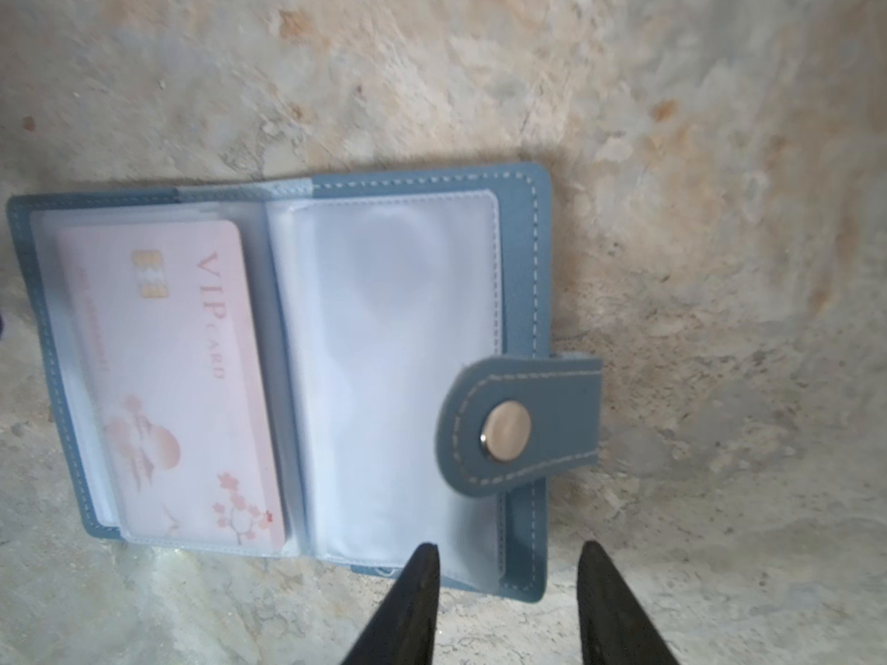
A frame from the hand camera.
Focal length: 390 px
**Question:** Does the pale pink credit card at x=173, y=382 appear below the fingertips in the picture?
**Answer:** No.

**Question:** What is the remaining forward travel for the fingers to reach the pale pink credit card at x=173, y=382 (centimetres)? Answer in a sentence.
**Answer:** The forward distance from the fingertips along the gripper's pointing direction to the pale pink credit card at x=173, y=382 is 3.3 cm.

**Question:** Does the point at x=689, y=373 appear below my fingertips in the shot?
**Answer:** No.

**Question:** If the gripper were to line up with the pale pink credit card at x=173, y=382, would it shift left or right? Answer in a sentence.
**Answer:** To center on the pale pink credit card at x=173, y=382, the arm must translate left.

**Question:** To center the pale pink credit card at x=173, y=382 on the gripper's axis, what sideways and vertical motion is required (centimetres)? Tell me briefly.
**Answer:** Move 9.0 cm to the left and 2.9 cm up.

